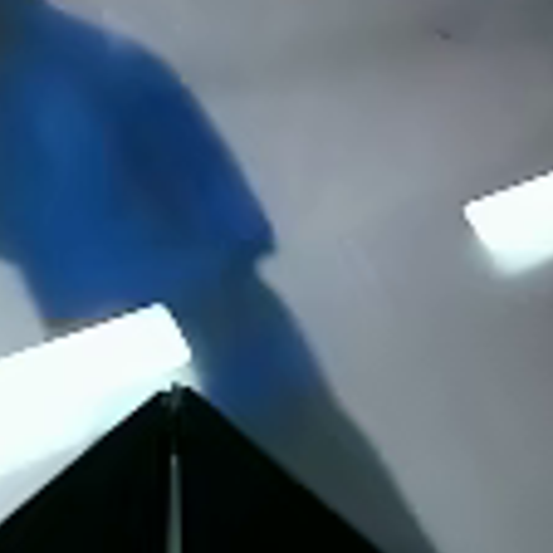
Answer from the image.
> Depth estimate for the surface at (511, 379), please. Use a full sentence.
Relative to the camera, the surface at (511, 379) sits at a depth of 65.1 cm.
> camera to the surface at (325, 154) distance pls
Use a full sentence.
The surface at (325, 154) is at a depth of 68.4 cm.
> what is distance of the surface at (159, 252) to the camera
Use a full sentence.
The z-distance from the camera to the surface at (159, 252) is 61.2 cm.
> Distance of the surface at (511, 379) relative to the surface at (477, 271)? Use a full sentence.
distance from the surface at (477, 271) to the surface at (511, 379) is roughly 6.6 cm
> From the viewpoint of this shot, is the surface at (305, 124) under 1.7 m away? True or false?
true
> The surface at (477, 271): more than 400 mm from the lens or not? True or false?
true
